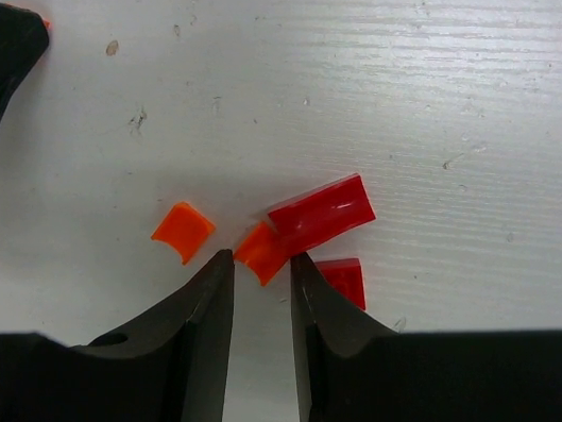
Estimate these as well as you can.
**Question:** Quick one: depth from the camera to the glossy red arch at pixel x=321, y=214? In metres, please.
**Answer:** 0.140 metres.

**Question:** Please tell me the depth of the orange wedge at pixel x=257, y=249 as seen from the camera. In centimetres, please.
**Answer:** 14.9 centimetres, roughly.

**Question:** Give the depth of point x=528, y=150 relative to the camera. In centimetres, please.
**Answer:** Somewhere near 13.9 centimetres.

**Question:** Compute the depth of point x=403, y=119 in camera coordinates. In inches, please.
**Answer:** About 5.6 inches from the camera.

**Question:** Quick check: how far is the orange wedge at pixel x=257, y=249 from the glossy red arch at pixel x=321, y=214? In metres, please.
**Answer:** Close to 0.026 metres.

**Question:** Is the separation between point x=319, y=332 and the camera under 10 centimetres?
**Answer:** yes

